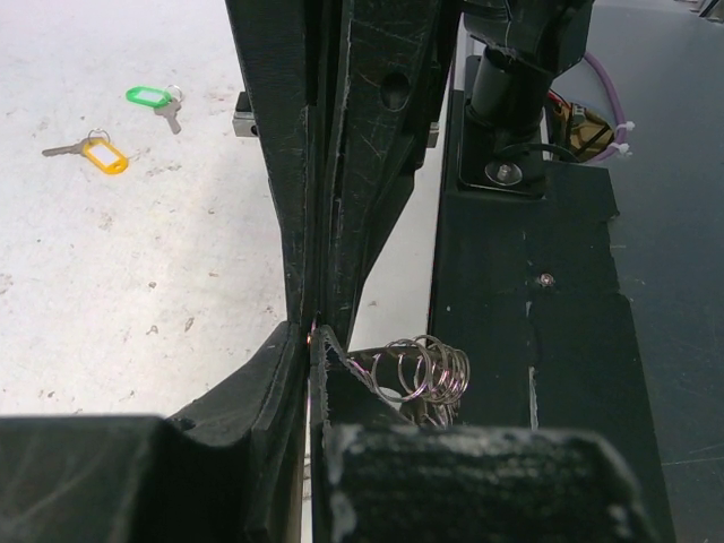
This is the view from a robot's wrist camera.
Of pixel x=127, y=330 and pixel x=694, y=147, the one farther from the camera is pixel x=694, y=147.
The range from the camera to pixel x=59, y=368 is 29 cm.
In this image, pixel x=111, y=196 is behind pixel x=279, y=48 by roughly 26 cm.
In this image, the depth of pixel x=474, y=43 is roughly 54 cm.
Pixel x=665, y=361 is at a depth of 33 cm.
